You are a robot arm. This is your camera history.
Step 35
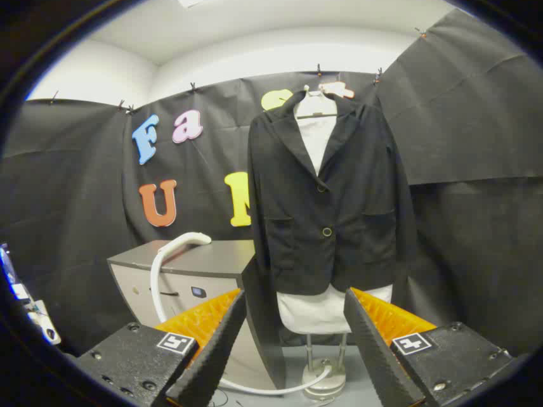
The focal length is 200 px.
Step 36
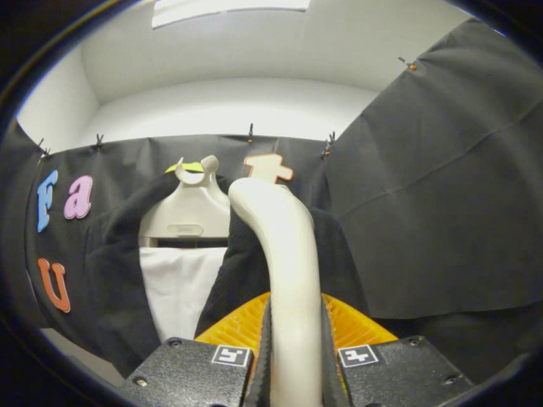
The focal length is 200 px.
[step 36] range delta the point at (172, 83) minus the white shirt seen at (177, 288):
41.7 inches
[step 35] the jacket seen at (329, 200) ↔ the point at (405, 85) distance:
31.5 inches
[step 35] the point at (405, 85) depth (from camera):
25.1 inches
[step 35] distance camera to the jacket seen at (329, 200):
19.9 inches
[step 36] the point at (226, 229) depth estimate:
9.6 inches
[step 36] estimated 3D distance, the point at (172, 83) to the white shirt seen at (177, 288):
71.4 inches
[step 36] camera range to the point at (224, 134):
35.9 inches
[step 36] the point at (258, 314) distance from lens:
4.1 inches
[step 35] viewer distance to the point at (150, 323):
20.7 inches
